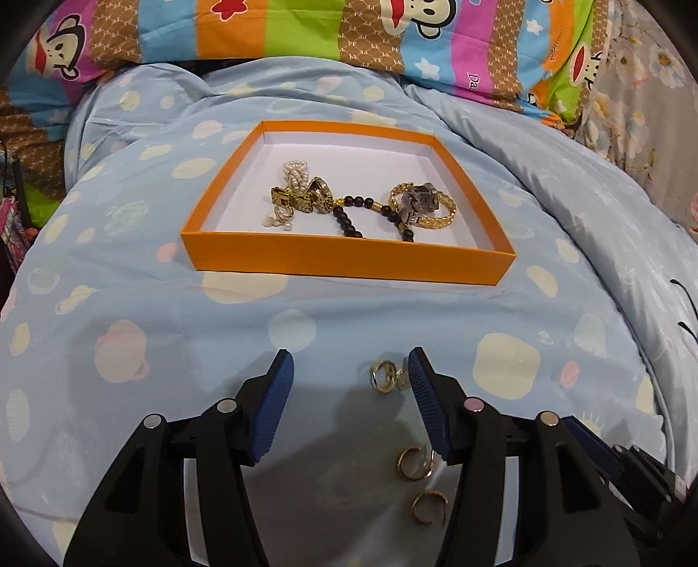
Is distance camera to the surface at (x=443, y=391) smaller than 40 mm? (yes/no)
no
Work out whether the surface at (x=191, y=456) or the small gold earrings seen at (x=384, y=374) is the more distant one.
small gold earrings seen at (x=384, y=374)
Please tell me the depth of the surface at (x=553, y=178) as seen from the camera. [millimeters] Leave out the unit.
270
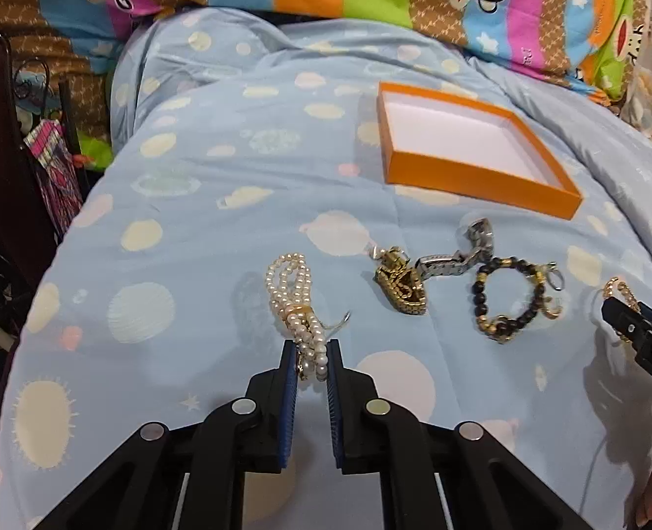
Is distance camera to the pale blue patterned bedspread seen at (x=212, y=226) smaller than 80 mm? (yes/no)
no
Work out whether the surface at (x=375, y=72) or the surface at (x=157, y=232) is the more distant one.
surface at (x=375, y=72)
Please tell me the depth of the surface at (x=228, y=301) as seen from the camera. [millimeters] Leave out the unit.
169
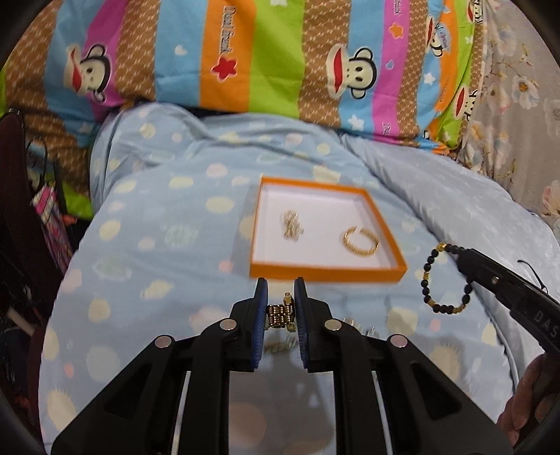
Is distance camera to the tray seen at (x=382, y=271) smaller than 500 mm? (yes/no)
yes
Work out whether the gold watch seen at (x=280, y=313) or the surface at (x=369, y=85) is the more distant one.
surface at (x=369, y=85)
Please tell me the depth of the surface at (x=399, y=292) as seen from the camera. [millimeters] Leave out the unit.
247
